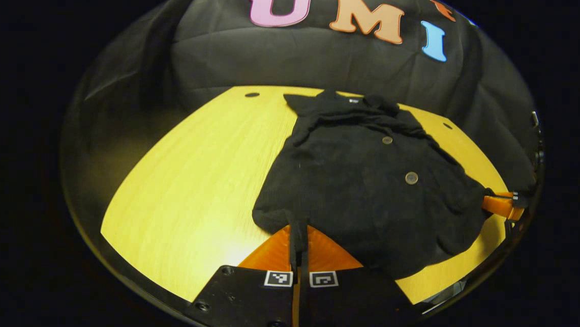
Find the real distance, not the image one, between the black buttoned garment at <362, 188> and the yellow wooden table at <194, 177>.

23.9 cm

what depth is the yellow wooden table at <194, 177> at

21.2 cm

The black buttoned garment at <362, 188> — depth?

19.2 cm

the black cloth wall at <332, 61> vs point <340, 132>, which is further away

The black cloth wall at <332, 61>

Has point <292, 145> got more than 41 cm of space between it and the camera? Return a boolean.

False

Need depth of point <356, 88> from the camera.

58.0 cm

